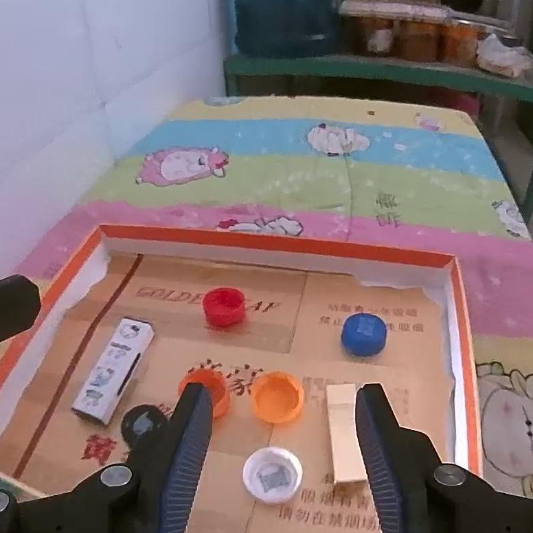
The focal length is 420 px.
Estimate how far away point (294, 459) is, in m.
0.21
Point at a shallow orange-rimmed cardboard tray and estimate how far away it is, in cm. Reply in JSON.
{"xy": [453, 295], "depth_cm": 28.6}
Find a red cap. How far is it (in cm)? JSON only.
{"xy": [224, 305], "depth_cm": 30.7}
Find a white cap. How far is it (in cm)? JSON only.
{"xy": [271, 474], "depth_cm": 21.0}
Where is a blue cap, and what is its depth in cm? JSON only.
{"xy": [364, 333], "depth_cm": 26.9}
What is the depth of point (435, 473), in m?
0.08
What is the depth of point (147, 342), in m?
0.28
